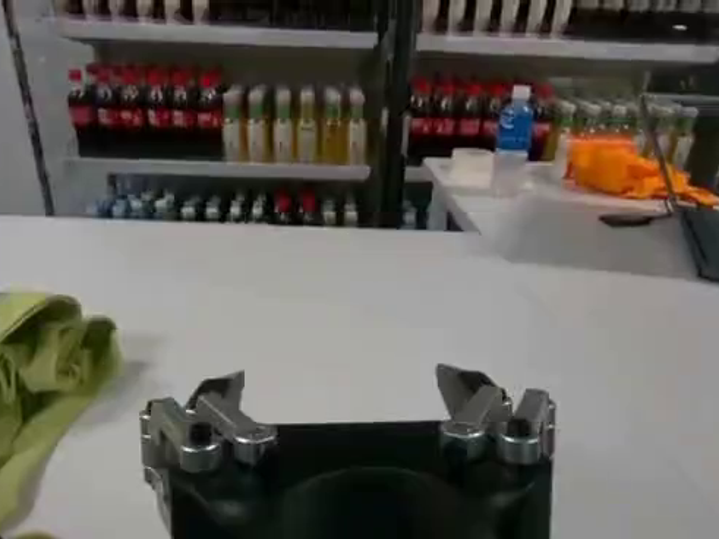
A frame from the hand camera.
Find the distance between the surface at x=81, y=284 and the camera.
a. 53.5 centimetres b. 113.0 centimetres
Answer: a.
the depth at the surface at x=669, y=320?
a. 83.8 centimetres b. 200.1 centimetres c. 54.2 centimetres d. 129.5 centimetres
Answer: c.
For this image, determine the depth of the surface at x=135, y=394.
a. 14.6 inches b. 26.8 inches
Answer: a.
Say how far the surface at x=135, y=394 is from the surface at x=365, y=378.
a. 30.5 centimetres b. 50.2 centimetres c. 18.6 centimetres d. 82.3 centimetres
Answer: c.
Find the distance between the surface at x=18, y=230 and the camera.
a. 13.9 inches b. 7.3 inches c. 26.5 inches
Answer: c.
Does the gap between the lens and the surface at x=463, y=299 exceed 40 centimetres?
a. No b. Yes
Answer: b.
